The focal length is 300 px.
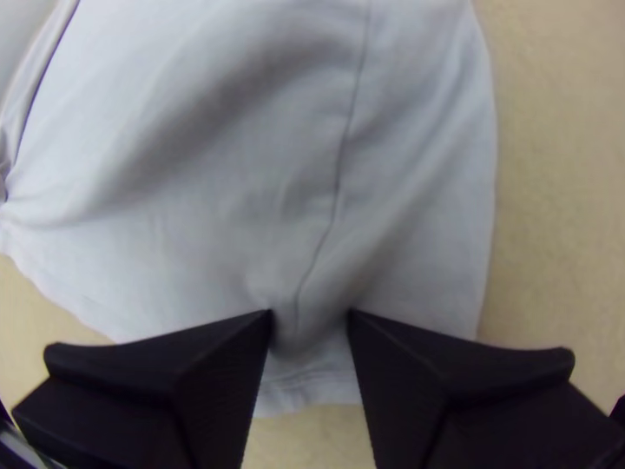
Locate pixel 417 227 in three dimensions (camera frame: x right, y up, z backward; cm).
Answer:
(4.0, 0.3, -11.0)

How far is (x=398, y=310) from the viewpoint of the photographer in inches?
4.36

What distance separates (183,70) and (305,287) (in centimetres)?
12.0

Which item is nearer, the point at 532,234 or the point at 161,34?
the point at 532,234

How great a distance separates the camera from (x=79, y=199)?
0.139 m

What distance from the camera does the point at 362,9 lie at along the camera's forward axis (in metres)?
0.114

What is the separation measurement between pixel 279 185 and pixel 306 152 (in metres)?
0.017

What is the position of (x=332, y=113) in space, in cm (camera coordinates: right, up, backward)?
(0.8, 4.9, -11.5)

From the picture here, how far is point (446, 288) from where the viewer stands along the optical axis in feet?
0.354

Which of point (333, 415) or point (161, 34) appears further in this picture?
point (161, 34)

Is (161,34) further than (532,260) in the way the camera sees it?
Yes

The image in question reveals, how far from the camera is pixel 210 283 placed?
12.2cm

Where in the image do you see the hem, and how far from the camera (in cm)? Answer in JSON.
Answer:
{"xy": [298, 395], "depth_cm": 11.6}

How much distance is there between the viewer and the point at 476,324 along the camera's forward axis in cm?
10.6

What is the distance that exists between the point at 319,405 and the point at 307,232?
75mm

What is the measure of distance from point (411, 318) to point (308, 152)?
0.077 metres

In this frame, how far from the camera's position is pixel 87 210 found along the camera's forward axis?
0.137 meters

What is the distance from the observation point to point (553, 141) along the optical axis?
0.102m
